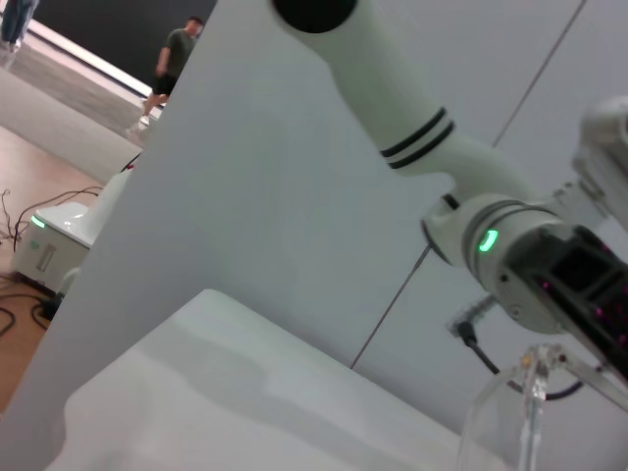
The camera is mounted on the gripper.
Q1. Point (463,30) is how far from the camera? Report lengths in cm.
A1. 68.7

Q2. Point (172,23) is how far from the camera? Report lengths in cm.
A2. 404.1

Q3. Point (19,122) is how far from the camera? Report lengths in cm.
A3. 304.0

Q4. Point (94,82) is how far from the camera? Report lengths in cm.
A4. 426.1

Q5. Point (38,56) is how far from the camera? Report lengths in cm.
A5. 411.7

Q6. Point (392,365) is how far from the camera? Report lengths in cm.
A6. 76.2

